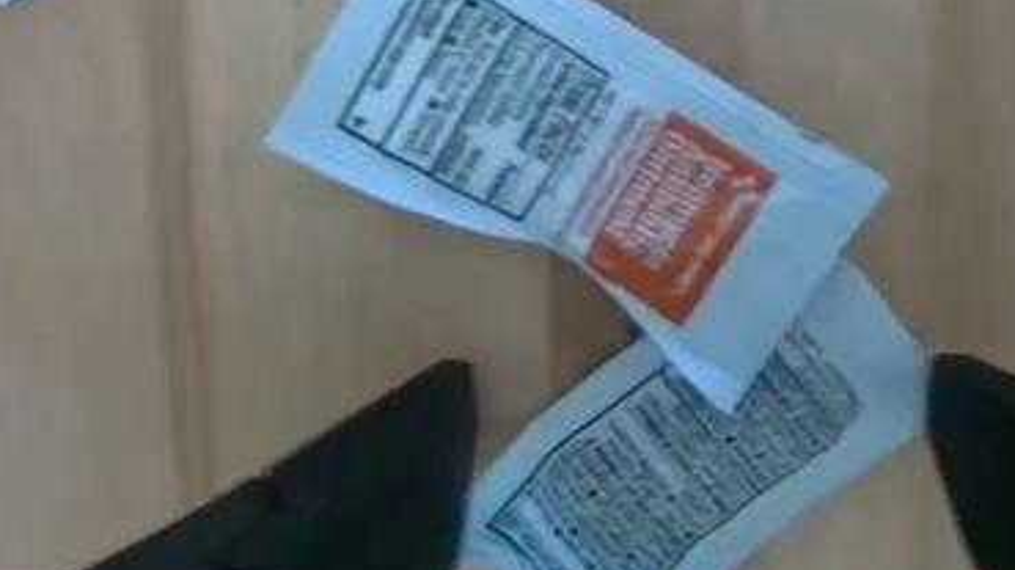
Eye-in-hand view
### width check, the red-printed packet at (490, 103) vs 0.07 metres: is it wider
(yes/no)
No.

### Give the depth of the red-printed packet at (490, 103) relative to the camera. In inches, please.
Approx. 4.1 inches.

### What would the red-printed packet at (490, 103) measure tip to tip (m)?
Approx. 0.064 metres.

